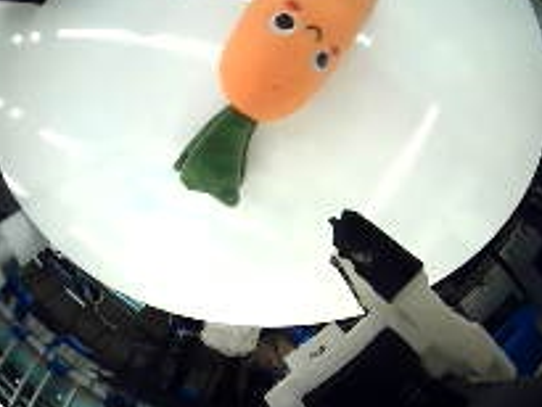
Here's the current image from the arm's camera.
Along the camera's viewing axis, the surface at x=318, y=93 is 13.6 centimeters out.
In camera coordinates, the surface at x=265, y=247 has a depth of 19.2 centimeters.
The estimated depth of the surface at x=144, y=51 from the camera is 11.4 centimeters.
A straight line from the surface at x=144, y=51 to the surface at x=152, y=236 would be 18.1 centimeters long.
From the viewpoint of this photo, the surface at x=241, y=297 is 22.5 centimeters away.
